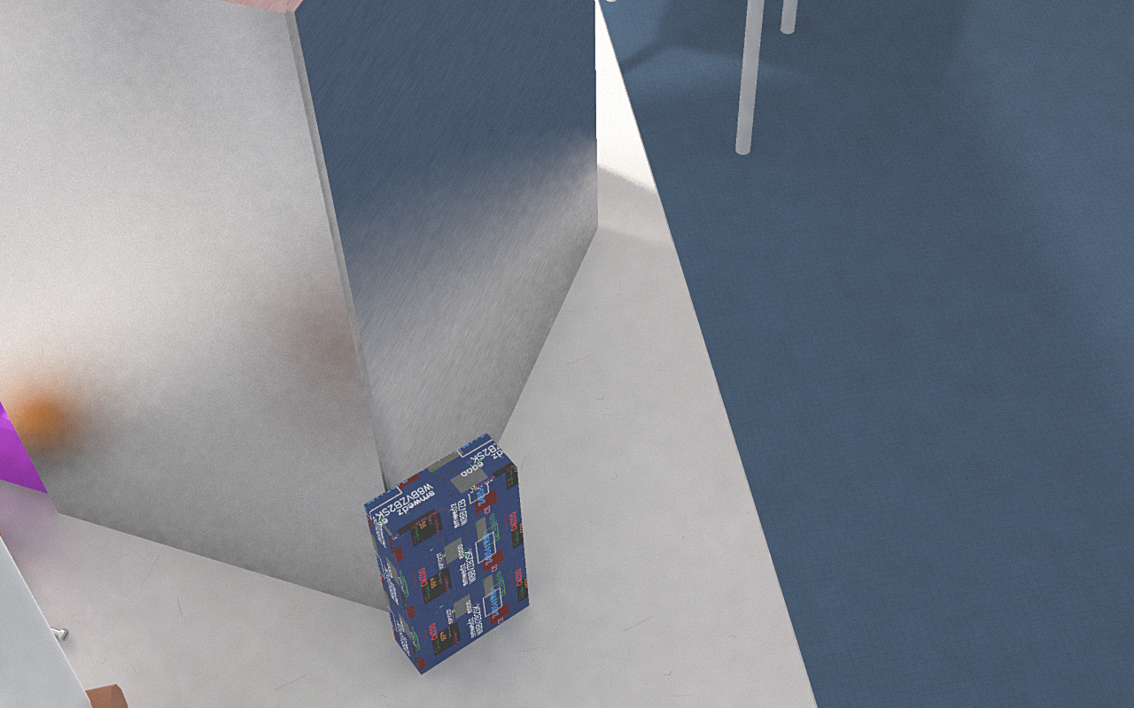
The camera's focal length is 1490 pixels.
[request] How far away does the spot at pixel x=275, y=294 sit from the point where this was shot?
[reply] The spot at pixel x=275, y=294 sits about 87.8 cm away.
[request] What's the depth to the spot at pixel x=424, y=388?
[reply] 102.7 cm.
[request] What's the depth to the box at x=451, y=551?
[reply] Close to 102.4 cm.
[request] hey which is further back, the spot at pixel x=360, y=119 or the spot at pixel x=893, y=297
[reply] The spot at pixel x=893, y=297, it's more distant.
[request] Let me know the depth of the spot at pixel x=809, y=288.
[reply] The spot at pixel x=809, y=288 sits about 261.2 cm away.
[request] Can you tell how far the spot at pixel x=322, y=132 is from the camera?
[reply] Somewhere near 76.6 cm.
[request] So how far away from us is the spot at pixel x=894, y=258 in this picture?
[reply] It's about 265.3 cm away.
